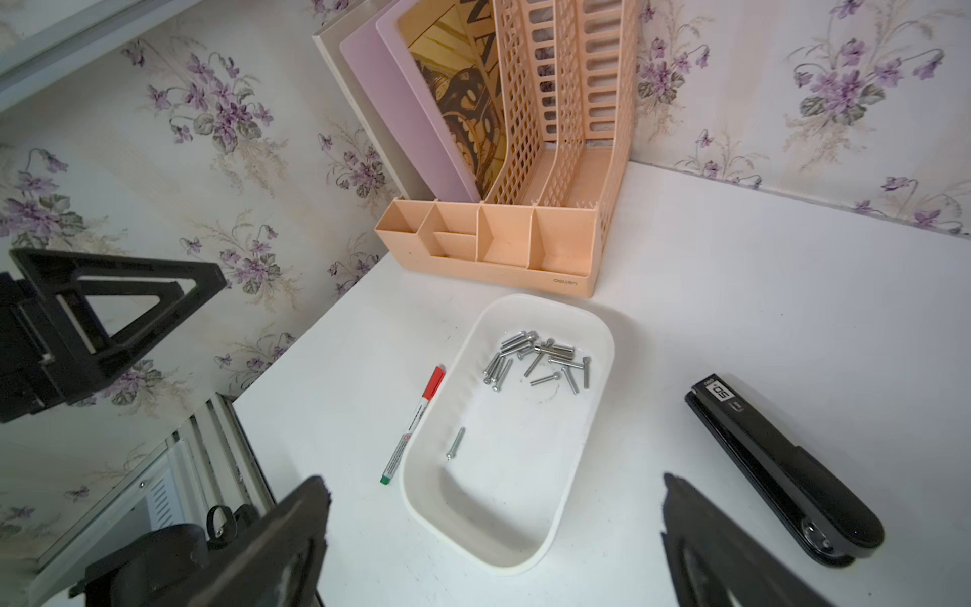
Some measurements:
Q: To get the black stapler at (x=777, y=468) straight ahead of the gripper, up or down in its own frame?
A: down
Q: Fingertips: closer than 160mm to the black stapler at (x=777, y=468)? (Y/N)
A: N
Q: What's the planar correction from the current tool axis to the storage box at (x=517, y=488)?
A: 31mm right, 234mm down
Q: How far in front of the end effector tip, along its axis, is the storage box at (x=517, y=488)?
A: 175mm
